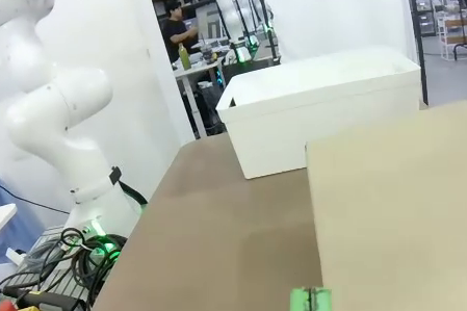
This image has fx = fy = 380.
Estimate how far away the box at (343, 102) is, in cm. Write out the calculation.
Actual size ≈ 33.1 cm
Endpoints: (229, 131), (420, 84)
Apparent size = √((420 − 229)² + (131 − 84)²) = 197 px
Depth = focal length × actual size / apparent size = 380 × 33.1 / 197 = 63.8 cm
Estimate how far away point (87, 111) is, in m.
0.739
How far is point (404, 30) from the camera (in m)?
1.805
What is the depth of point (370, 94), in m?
0.591
